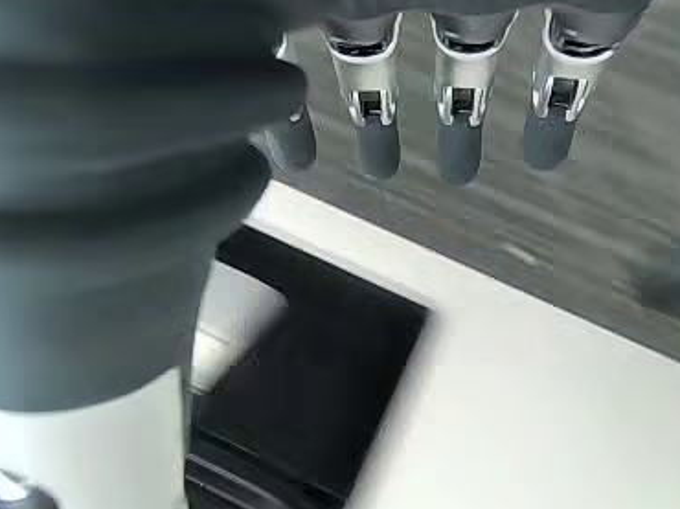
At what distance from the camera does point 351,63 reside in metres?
0.149

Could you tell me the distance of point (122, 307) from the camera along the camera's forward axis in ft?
0.211

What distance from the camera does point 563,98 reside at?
0.149 metres

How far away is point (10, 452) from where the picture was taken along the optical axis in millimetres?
74

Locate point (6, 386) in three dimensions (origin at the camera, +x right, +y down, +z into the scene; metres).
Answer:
(-0.035, 0.014, 0.066)

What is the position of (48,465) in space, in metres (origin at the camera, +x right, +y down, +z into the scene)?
(-0.035, 0.026, 0.076)

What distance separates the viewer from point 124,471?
83 mm

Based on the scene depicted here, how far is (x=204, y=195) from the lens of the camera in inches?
2.53

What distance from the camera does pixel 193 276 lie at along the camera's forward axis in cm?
7.1

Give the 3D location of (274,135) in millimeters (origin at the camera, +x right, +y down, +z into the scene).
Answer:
(-19, -35, 173)

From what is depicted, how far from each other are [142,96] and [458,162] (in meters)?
0.153

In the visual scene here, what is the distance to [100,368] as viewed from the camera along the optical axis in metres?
0.068

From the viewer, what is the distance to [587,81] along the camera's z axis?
142 millimetres
